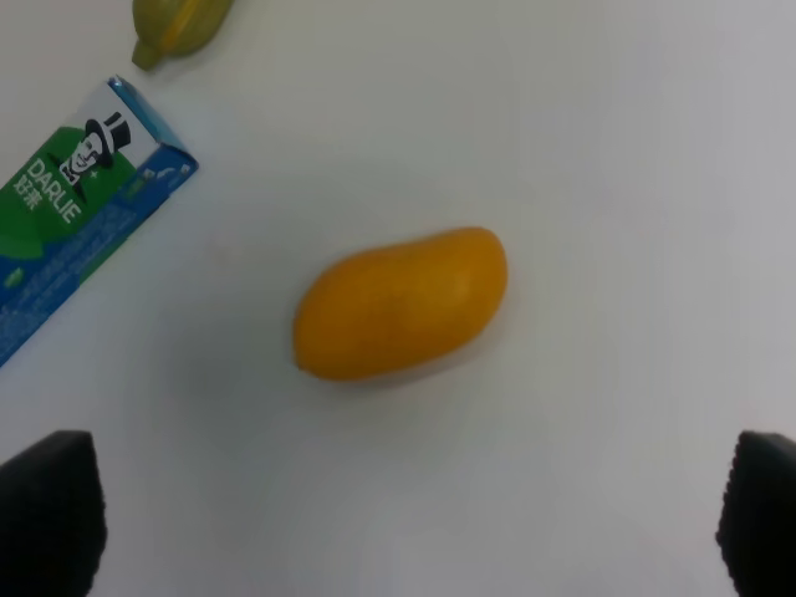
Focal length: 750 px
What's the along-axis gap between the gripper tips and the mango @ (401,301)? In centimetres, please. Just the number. 23.5
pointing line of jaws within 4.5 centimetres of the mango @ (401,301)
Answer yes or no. no
